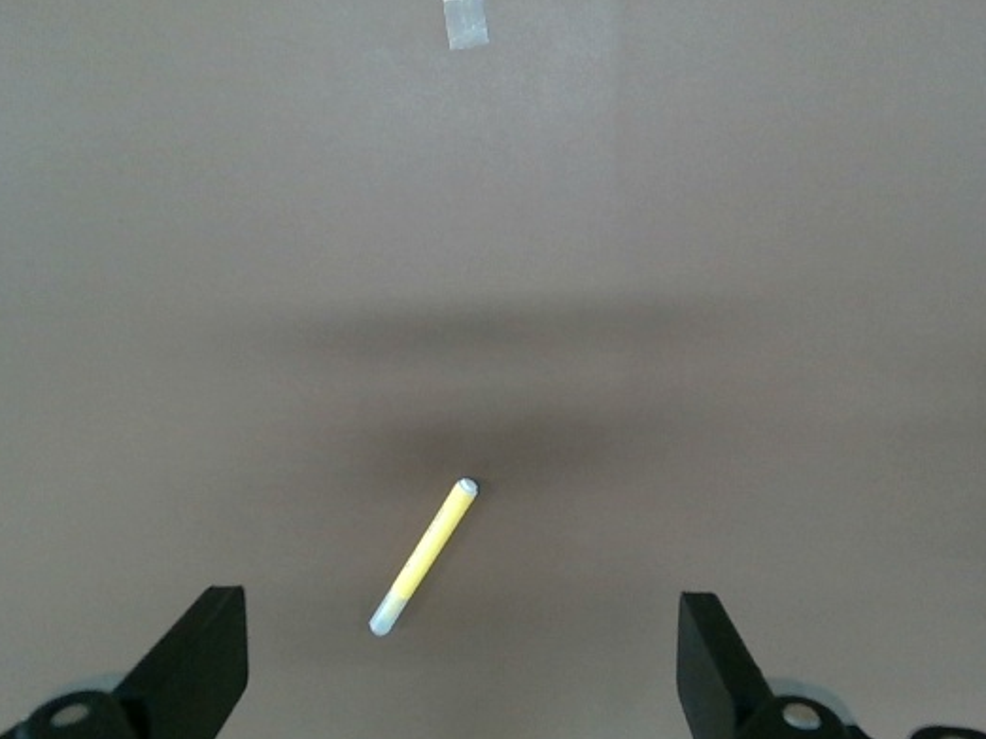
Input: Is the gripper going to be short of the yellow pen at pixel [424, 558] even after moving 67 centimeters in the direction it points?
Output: No
